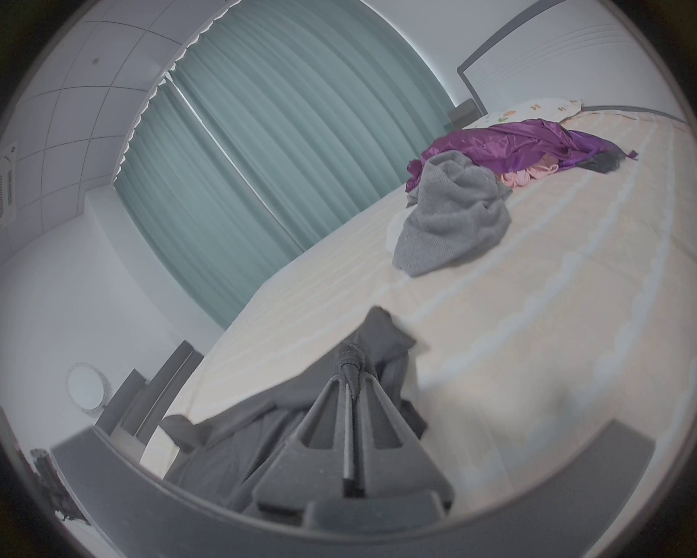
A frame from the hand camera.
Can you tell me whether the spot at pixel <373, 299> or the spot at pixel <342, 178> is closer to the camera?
The spot at pixel <373, 299>

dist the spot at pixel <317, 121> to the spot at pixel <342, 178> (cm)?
47.0 cm

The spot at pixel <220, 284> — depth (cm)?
183.8 cm

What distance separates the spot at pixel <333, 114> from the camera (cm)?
108.0 cm

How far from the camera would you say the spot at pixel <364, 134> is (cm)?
114.4 cm

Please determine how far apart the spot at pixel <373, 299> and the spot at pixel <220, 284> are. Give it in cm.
213.3 cm

